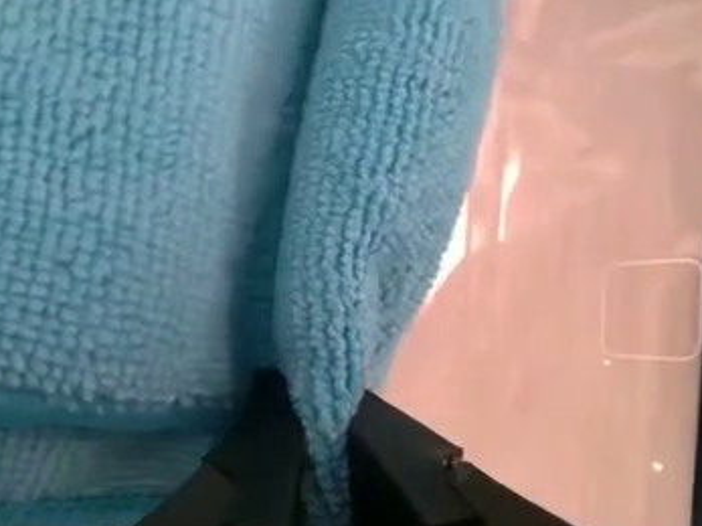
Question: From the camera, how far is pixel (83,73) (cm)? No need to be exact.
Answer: 9 centimeters.

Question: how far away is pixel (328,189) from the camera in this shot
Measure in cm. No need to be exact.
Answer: 10 centimeters.

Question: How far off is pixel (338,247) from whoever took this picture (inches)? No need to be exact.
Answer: 4 inches.

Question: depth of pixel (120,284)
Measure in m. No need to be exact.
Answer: 0.09 meters.

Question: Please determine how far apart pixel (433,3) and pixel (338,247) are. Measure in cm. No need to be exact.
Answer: 5 centimeters.

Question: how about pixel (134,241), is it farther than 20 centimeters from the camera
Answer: No.

